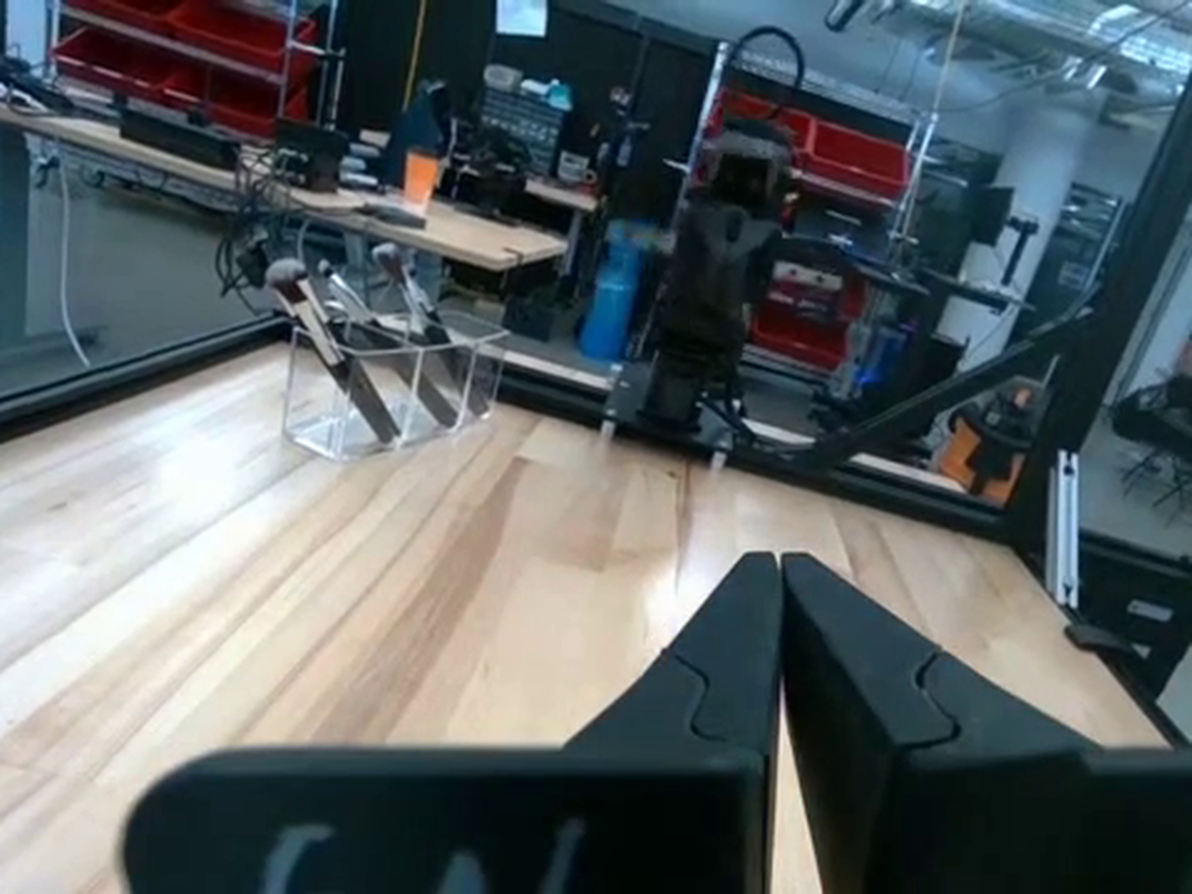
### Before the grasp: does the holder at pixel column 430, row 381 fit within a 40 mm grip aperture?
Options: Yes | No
No

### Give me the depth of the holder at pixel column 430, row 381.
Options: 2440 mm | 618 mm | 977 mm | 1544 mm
618 mm

